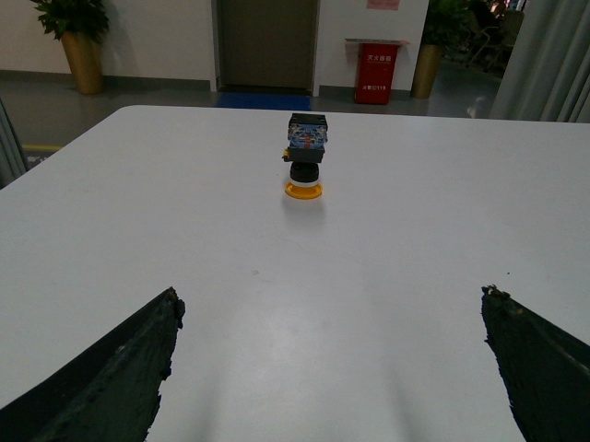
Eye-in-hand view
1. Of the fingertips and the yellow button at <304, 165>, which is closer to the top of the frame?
the yellow button at <304, 165>
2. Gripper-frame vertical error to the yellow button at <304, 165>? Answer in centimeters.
down 6 cm
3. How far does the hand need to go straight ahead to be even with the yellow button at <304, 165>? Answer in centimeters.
27 cm
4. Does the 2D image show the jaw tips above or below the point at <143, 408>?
above
